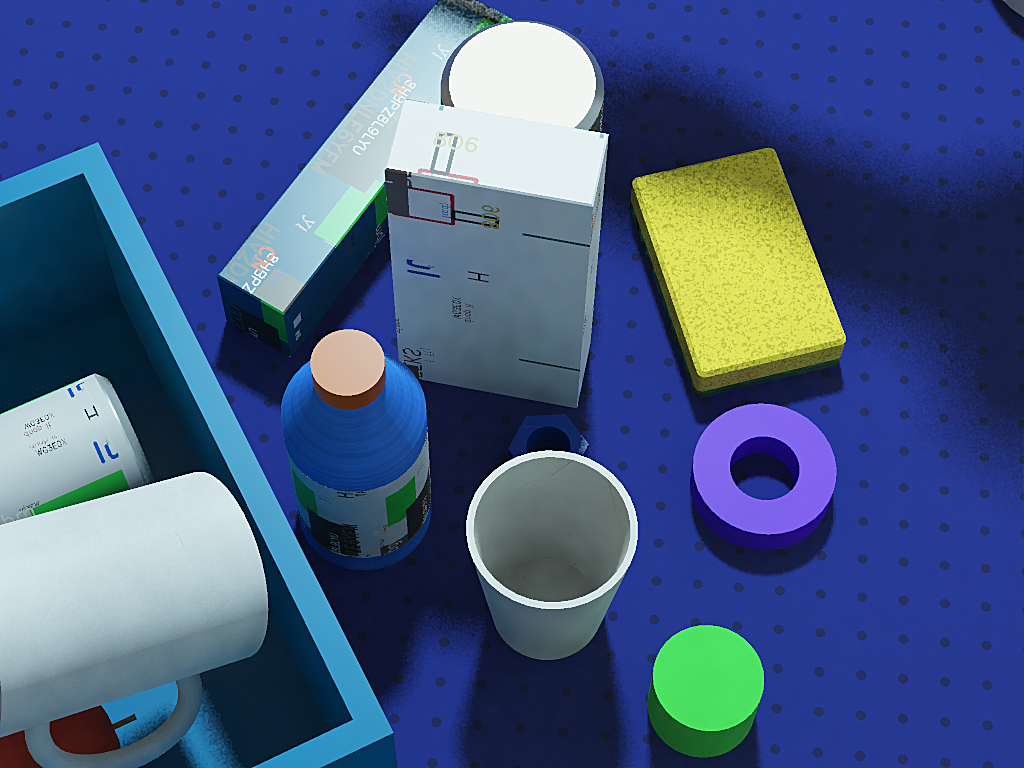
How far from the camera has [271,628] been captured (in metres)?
1.028

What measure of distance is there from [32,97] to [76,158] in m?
0.171

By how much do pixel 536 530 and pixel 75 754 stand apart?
0.228m

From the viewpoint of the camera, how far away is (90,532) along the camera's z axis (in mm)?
880

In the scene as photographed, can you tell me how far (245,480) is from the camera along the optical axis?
3.058 feet

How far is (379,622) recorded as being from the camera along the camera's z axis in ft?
3.389

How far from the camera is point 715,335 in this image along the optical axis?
107.2 centimetres

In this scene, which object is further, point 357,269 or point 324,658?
point 357,269

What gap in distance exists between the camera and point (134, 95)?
1157 mm

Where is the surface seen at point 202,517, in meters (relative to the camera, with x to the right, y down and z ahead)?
(-0.121, 0.052, 0.899)

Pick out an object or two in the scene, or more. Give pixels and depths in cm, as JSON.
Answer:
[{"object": "bottle", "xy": [358, 452], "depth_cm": 94.5}, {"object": "box", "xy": [494, 249], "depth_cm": 96.2}]

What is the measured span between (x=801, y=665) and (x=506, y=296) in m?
0.212

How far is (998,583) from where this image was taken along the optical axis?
104.4 cm

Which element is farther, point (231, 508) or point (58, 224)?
point (58, 224)

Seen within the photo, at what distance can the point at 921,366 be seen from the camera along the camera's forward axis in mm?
1093

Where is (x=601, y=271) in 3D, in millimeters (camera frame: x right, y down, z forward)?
(43, -55, 1115)

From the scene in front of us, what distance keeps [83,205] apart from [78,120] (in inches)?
5.73

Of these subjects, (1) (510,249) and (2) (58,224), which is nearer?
(1) (510,249)
